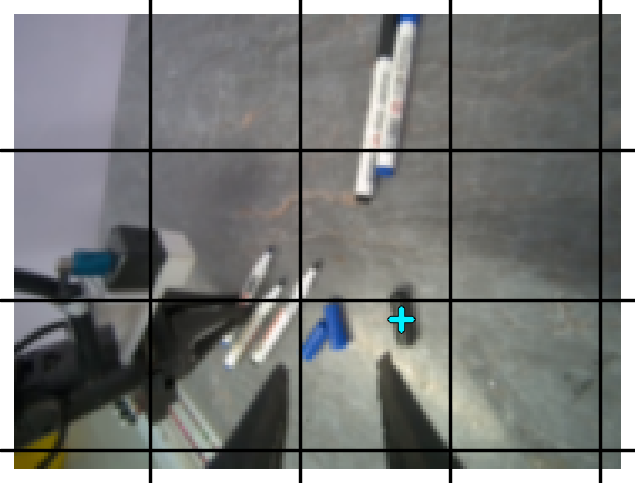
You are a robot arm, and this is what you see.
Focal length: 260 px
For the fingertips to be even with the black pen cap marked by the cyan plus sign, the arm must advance 7.5 cm.
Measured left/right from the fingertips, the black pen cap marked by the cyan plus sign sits 5.0 cm to the right.
